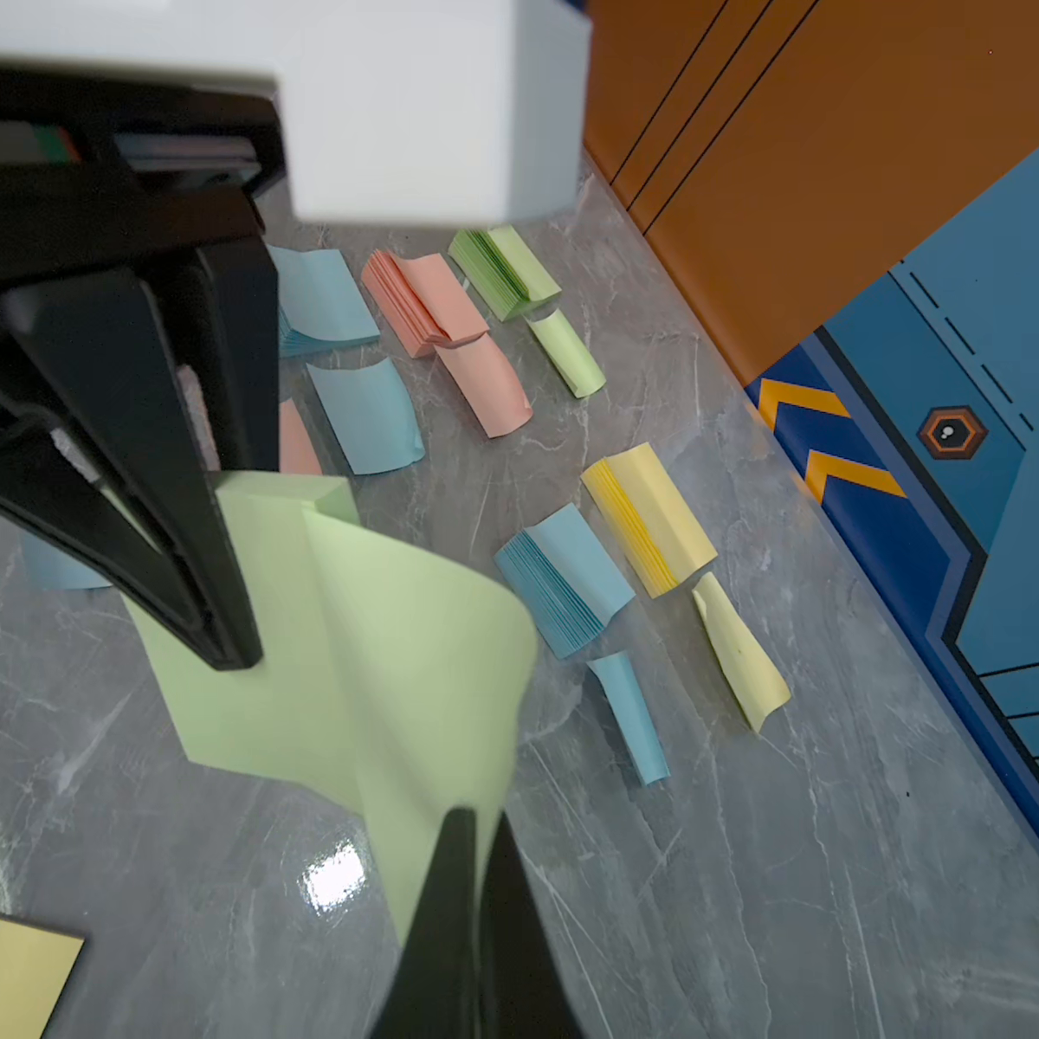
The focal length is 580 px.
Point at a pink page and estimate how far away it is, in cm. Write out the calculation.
Pixel: (486, 377)
Edges: (465, 344), (516, 428)
Size in the image = sqrt((516 - 465)**2 + (428 - 344)**2) = 98 px
Real size ~ 7.5 cm
Depth = focal length * real size / size in the image = 580 * 7.5 / 98 = 44.4 cm
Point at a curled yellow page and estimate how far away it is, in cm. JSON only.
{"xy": [751, 673], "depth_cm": 43.4}
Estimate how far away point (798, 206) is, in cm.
53.4
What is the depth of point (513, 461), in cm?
43.5
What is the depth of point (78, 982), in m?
0.235
